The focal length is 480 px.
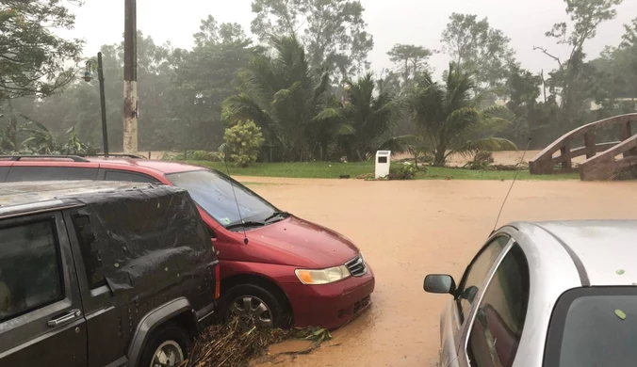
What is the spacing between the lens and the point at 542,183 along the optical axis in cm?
1752

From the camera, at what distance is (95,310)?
2.67 meters

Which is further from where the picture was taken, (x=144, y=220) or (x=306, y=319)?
(x=306, y=319)

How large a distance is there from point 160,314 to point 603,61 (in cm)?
7434

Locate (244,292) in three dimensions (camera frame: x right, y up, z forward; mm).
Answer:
(-677, -996, 4371)

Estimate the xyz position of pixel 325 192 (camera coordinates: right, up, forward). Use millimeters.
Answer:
(233, -295, 15742)

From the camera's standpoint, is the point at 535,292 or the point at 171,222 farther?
the point at 171,222

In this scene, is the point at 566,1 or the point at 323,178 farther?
the point at 566,1

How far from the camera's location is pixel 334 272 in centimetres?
438

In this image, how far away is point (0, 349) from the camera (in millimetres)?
2119

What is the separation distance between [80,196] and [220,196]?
7.36 ft

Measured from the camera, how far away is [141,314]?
9.80ft

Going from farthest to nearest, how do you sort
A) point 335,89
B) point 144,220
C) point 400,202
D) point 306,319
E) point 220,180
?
point 335,89 → point 400,202 → point 220,180 → point 306,319 → point 144,220

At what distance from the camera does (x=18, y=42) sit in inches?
711

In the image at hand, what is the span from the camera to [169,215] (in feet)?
11.4

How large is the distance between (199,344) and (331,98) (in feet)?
78.2

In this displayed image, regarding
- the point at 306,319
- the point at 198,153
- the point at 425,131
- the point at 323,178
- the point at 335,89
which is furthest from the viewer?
the point at 335,89

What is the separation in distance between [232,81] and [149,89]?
77.0ft

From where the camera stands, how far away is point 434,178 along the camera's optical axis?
19.7m

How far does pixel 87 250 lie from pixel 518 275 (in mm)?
2269

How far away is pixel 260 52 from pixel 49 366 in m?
33.6

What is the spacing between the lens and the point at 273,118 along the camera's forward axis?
26.2m

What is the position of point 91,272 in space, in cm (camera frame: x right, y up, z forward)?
(-129, -51, 271)
